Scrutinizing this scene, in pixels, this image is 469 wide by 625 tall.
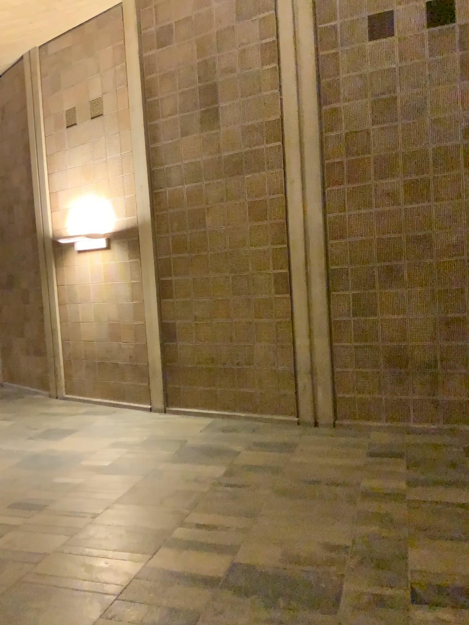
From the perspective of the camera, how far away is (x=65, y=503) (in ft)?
11.9

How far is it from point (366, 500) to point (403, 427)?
5.35 feet

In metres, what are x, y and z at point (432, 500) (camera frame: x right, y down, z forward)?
(1.28, 1.26, 3.34)

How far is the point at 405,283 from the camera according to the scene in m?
4.80

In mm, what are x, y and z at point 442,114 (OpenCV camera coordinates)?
(1844, -1688, 4582)

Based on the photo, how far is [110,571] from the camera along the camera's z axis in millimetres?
2734

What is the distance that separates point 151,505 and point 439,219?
11.2 ft

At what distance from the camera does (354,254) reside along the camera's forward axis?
497 cm

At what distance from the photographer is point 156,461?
14.3 ft

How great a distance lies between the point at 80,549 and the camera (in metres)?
2.98

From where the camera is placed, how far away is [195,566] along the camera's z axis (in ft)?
8.99

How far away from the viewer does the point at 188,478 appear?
13.0ft

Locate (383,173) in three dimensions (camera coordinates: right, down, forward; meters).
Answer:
(1.39, -1.23, 4.80)

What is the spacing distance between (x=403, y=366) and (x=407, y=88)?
2.55 m

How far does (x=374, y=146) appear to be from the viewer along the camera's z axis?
4.84m

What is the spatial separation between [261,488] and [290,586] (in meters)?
1.19

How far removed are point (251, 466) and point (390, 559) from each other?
1594 mm
